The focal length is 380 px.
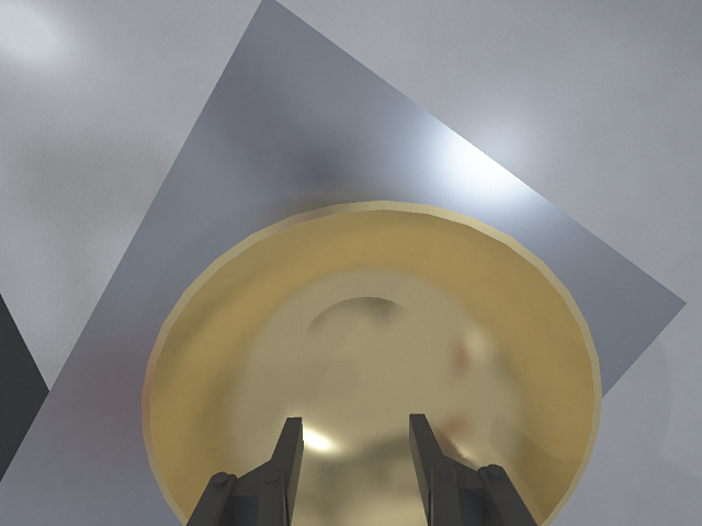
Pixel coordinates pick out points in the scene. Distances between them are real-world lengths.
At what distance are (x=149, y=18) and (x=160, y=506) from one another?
0.26 m

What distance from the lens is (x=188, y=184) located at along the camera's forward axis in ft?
0.59

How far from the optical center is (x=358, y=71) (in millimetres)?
172

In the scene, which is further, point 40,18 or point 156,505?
point 156,505

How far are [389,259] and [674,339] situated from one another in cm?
16.8

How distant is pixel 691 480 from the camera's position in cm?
23.4

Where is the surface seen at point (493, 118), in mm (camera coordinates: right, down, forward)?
(66, -67, 179)

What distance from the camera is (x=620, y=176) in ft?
0.62

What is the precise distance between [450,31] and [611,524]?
0.983 feet

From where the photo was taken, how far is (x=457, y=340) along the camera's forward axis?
0.20 m

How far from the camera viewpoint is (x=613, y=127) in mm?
182

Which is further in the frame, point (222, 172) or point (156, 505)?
point (156, 505)

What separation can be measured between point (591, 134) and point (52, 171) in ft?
0.83

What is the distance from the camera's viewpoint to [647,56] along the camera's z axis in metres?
0.17

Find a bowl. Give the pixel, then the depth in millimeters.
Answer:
(372, 362), 202 millimeters

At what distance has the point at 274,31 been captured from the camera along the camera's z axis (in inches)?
6.58

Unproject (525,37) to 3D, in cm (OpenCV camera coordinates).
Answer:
(7.8, -10.1, 17.2)

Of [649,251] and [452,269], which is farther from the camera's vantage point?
[649,251]
